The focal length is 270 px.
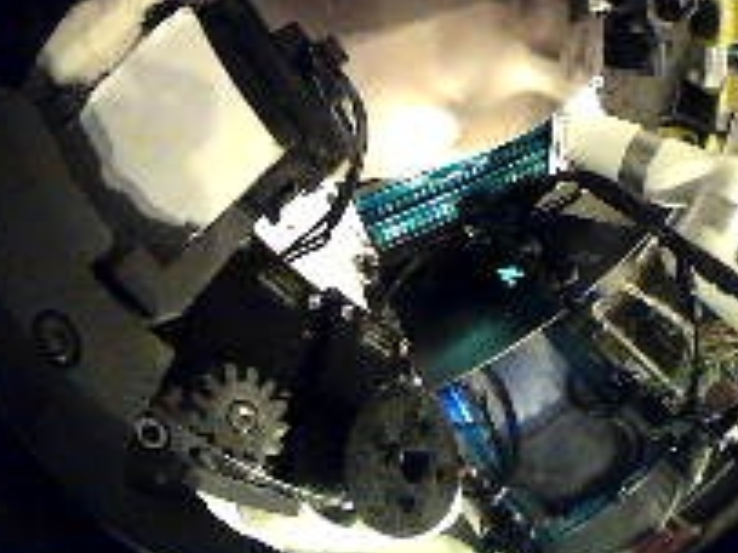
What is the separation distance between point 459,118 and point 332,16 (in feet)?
0.497

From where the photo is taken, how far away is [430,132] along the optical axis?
0.740 ft

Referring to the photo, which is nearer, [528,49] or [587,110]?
[528,49]

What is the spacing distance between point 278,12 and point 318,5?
0.030 meters

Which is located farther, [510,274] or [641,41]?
[510,274]

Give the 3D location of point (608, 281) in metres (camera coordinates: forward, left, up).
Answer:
(2.141, -2.185, -0.303)

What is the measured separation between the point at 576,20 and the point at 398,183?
0.304 m

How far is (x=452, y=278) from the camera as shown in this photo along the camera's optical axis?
1.452 feet

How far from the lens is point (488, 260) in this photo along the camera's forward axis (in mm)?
433

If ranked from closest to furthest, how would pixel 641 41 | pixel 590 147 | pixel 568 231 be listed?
1. pixel 641 41
2. pixel 590 147
3. pixel 568 231

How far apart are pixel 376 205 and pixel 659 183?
1.245 ft

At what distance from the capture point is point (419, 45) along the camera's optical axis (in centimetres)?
16.2

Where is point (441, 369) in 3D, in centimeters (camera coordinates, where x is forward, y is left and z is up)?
(32.1, -7.6, -10.8)

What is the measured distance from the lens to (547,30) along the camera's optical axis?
161 millimetres

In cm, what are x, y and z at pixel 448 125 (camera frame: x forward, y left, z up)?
(22.4, -7.5, 13.7)

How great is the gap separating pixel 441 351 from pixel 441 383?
4.7 cm

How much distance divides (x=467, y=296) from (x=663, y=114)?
283.0 cm

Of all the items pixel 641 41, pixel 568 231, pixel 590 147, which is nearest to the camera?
pixel 641 41

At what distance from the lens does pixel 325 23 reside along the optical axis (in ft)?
0.457

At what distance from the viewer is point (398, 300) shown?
46.2 cm

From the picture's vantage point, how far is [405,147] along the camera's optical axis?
232 millimetres

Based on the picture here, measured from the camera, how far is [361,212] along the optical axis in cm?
35.1

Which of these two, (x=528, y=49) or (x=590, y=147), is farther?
(x=590, y=147)
